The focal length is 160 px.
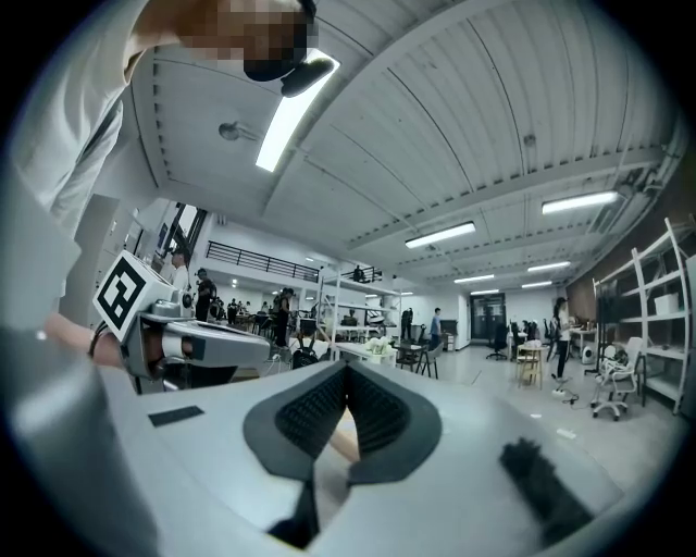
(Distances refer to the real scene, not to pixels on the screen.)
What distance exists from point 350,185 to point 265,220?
1706 millimetres

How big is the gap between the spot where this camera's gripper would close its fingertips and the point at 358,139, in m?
2.012

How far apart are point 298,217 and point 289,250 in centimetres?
276.3

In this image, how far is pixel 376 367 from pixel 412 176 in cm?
233.6

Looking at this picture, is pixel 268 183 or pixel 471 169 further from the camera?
pixel 268 183

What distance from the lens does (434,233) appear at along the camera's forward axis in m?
2.403

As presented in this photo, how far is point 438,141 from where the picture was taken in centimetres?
128.8

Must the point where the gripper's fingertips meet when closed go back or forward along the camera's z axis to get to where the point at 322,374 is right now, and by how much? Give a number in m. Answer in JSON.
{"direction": "back", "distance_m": 0.020}

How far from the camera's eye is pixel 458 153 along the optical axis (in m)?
1.361

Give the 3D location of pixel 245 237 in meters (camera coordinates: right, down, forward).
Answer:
(-4.273, -1.705, 5.716)

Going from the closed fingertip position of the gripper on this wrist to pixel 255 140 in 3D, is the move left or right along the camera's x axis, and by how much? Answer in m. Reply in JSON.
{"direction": "left", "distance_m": 1.076}

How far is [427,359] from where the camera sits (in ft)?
8.962

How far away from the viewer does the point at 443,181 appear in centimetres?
178.9

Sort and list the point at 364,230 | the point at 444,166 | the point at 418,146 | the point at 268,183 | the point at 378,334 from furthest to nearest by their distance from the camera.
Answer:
the point at 378,334, the point at 364,230, the point at 268,183, the point at 444,166, the point at 418,146

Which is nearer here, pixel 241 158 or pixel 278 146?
pixel 278 146

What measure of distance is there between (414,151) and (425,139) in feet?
0.605

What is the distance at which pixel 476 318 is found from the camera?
5175 mm

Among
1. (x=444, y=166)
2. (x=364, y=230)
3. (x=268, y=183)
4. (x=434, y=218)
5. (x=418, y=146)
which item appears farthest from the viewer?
(x=364, y=230)

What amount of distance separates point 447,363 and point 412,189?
4.323 metres

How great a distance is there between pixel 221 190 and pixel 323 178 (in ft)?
5.518

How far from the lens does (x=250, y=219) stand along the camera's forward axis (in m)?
2.674

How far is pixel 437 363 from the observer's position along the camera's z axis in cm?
388.4

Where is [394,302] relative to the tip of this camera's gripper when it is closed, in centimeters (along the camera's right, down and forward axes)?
(113.8, 55.9, 421.9)

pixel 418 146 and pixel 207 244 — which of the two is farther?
pixel 207 244

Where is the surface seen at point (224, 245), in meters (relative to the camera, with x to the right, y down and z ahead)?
(-5.127, -1.410, 5.494)

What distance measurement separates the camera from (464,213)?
7.529ft

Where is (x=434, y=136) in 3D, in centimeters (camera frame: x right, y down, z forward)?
(83.7, -147.4, 124.2)
